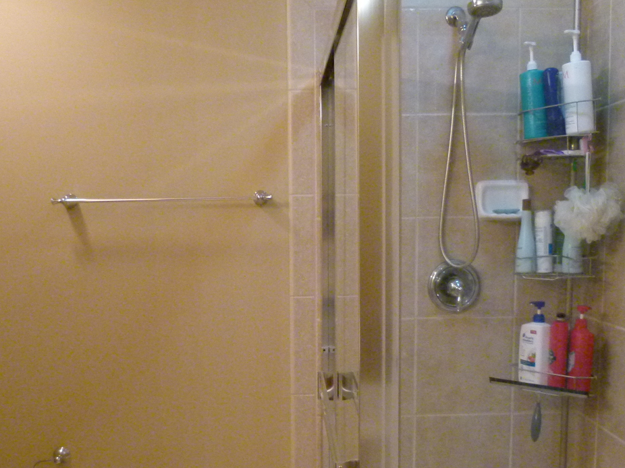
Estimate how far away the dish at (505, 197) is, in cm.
223.9
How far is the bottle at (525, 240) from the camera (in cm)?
207.5
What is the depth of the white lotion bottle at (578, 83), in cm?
202.9
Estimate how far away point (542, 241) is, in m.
2.127
